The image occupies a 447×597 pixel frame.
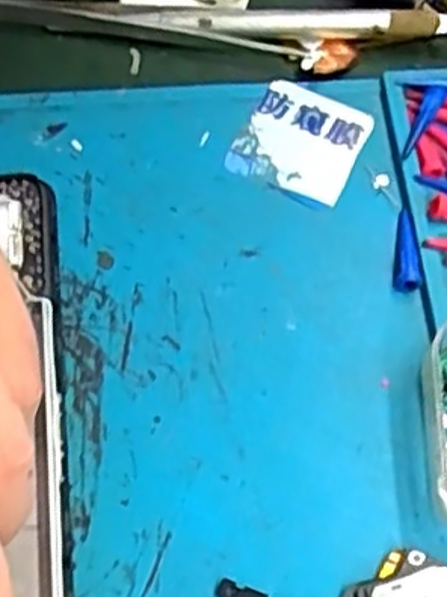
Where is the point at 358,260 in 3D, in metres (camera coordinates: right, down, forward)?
(0.040, -0.011, 0.270)

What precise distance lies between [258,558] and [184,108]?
14.7 cm

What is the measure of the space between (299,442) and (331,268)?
0.186 ft

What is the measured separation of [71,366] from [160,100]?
0.319 ft

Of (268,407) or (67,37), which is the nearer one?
(268,407)

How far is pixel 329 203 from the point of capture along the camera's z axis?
0.28 meters

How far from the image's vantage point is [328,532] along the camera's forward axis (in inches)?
9.00

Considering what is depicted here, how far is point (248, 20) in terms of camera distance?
0.993 ft

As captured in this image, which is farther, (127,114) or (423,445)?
(127,114)

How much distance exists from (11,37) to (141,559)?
184mm

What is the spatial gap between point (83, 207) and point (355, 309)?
88 mm

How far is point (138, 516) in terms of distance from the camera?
0.23m

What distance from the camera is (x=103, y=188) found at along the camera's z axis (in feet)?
0.91

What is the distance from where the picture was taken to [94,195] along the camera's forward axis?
27.6 centimetres

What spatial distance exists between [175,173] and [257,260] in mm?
40

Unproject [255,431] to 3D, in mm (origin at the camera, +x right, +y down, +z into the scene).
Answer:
(9, 37, 242)

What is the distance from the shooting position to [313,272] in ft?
0.88

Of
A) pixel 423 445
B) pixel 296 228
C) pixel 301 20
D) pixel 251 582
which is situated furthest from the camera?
pixel 301 20

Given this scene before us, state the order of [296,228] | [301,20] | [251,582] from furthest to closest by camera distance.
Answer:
[301,20]
[296,228]
[251,582]

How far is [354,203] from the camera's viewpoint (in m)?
0.28

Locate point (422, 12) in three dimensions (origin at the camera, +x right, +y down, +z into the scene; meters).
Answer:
(0.065, -0.093, 0.305)

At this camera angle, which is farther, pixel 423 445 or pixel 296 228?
pixel 296 228

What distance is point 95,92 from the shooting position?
291mm
